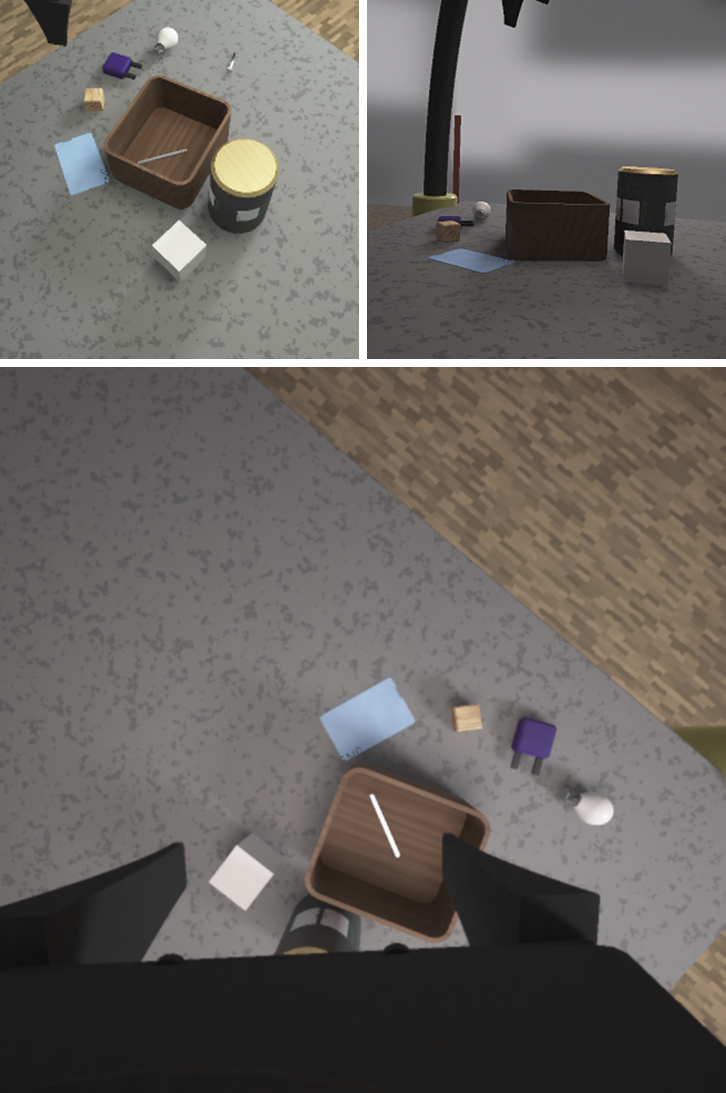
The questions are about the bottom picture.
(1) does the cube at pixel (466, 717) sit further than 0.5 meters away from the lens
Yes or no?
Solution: No
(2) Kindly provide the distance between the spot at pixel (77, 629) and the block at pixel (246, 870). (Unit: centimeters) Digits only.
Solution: 32
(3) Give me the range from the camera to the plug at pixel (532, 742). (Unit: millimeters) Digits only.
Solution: 366
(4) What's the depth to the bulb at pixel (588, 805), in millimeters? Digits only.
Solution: 355
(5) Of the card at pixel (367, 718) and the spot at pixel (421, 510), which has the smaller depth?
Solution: card at pixel (367, 718)
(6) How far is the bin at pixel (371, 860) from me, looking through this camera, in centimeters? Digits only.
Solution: 39
